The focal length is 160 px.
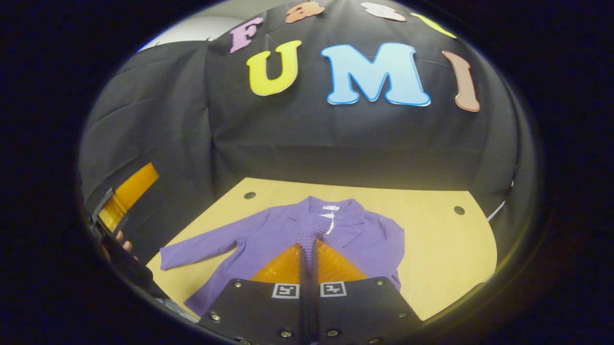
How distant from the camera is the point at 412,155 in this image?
45.2cm

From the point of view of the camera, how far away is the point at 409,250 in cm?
27.9

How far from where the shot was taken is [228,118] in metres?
0.72

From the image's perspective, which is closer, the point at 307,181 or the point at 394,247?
the point at 394,247

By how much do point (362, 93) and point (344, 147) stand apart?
23.3cm

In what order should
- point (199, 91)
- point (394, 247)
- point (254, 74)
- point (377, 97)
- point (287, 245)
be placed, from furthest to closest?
point (199, 91) > point (254, 74) > point (377, 97) > point (287, 245) > point (394, 247)

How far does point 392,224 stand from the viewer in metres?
0.35

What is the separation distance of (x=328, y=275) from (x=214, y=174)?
1.08 meters

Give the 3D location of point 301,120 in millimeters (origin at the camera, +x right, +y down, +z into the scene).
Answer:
(-26, -251, 567)

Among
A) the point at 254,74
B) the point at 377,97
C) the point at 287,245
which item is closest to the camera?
the point at 287,245

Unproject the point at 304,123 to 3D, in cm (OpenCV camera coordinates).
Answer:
(-1.5, -23.3, 57.0)

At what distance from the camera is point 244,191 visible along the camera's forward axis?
0.63 m

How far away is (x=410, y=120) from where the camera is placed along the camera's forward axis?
395 millimetres

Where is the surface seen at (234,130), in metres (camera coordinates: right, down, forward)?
(-0.395, -0.284, 0.731)

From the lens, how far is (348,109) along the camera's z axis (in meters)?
0.47

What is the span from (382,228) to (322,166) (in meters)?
0.36

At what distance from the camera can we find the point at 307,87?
1.621 feet

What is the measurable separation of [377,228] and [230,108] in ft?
2.92

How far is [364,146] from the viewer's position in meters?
0.51

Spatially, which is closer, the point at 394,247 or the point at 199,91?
the point at 394,247

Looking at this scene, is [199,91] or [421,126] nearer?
[421,126]

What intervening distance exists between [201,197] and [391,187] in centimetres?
114.3

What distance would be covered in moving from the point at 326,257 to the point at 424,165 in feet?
1.79
